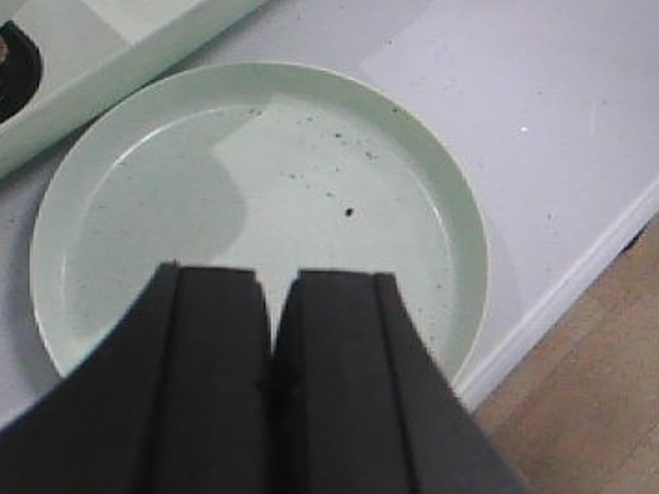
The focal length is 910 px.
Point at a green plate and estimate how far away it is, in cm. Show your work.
Position in the image: (273, 169)
Endpoints: (38, 216), (482, 222)
Size in the image = √((482 - 38)² + (222 - 216)²) = 444 px
True size ≈ 18.2 cm
Distance from the camera = focal length · true size / size in the image = 910 · 18.2 / 444 = 37.3 cm
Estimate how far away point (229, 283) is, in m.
0.110
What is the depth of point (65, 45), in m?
0.373
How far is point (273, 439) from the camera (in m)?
0.084
